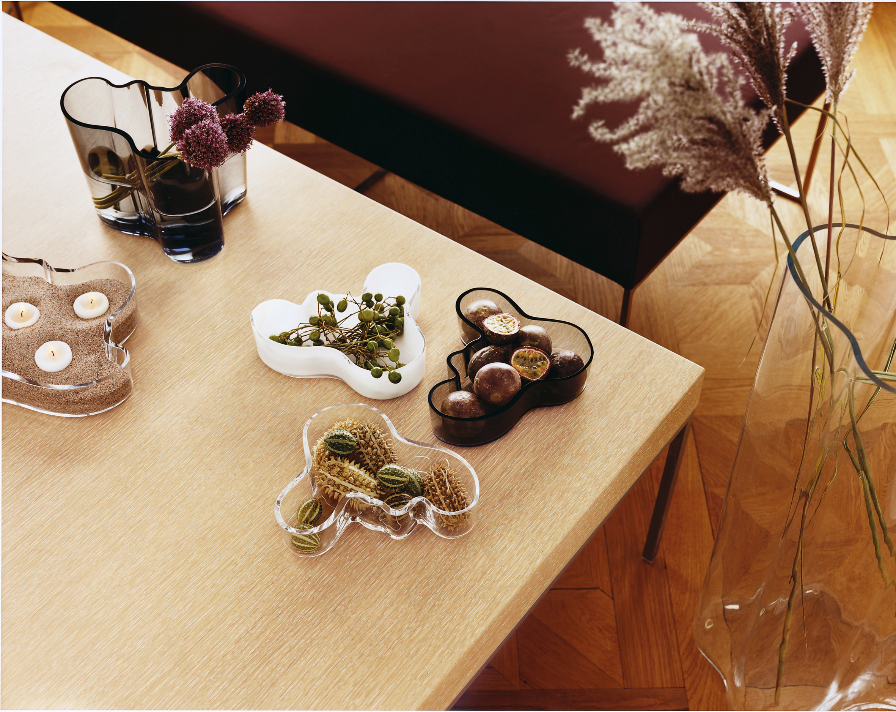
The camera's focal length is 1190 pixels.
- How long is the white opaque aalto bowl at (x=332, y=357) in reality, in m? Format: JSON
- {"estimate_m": 0.164}
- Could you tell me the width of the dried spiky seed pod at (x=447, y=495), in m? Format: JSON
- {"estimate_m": 0.034}
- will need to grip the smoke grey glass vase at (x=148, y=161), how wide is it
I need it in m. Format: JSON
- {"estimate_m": 0.193}
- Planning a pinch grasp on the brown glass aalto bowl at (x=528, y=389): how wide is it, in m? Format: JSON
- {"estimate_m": 0.166}
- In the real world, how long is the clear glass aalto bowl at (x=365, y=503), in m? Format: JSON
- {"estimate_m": 0.172}
